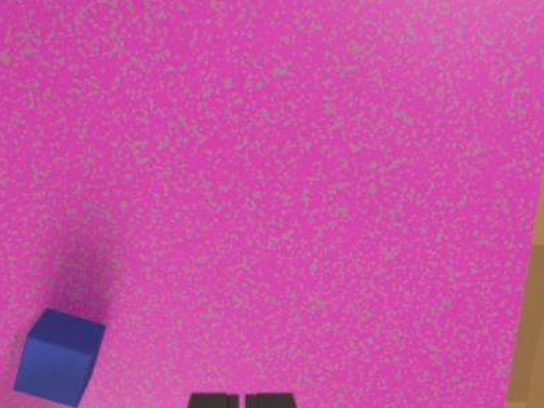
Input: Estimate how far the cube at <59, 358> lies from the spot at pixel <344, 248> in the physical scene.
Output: 12 centimeters
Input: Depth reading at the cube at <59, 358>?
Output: 21 centimeters
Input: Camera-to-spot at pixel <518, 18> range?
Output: 21 centimeters
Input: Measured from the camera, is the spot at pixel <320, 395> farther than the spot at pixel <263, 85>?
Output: yes
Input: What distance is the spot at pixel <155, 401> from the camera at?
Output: 25 centimeters
